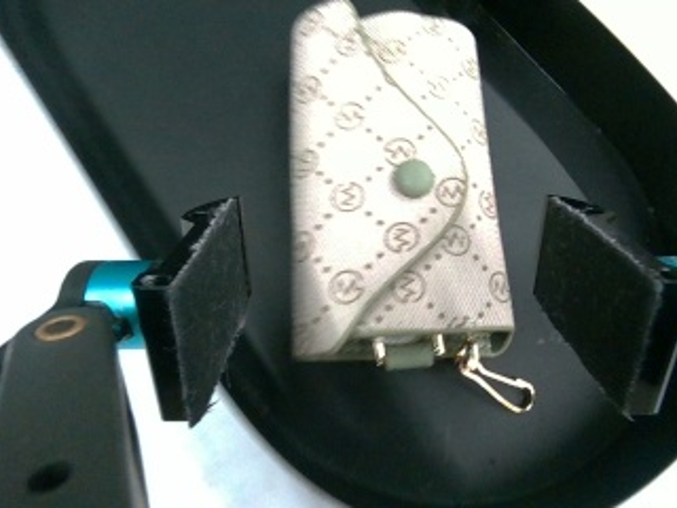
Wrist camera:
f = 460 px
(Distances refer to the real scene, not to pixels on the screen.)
Operator: I'd like to know the distance between the spot at (x=343, y=413) and the spot at (x=121, y=164).
Robot: About 4.2 inches.
Operator: So how far is the spot at (x=47, y=293) from the spot at (x=130, y=329)?
Robot: About 3.2 inches.
Operator: Figure out whether the spot at (x=130, y=329) or the spot at (x=47, y=293) is nearer the camera.
Robot: The spot at (x=130, y=329).
